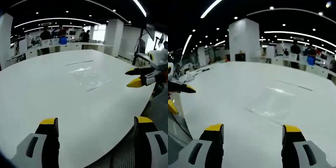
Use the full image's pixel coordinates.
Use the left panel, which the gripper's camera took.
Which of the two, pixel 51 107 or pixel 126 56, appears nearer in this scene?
pixel 51 107

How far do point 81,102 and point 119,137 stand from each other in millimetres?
182

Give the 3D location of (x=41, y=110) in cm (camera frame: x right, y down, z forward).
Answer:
(-15.9, 9.4, 22.8)

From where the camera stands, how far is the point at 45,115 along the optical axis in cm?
21.5

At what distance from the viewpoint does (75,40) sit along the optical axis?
10.778 ft

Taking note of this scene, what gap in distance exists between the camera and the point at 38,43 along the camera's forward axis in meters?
3.881

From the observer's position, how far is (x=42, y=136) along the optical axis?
58 millimetres

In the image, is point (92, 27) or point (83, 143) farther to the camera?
point (92, 27)

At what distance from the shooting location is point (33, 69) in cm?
51.5

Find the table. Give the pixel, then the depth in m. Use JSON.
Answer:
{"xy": [33, 91], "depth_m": 0.306}

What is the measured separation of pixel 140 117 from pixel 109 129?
138 millimetres

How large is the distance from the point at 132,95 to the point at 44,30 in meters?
3.226

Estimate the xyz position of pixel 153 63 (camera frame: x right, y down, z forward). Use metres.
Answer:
(0.232, -0.073, 0.160)

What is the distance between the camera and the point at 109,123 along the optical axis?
0.202m

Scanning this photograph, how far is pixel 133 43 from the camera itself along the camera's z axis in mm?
3402

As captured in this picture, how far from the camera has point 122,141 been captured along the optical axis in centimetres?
14.9

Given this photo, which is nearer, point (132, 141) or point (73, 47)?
point (132, 141)

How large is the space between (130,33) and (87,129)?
18.016 ft
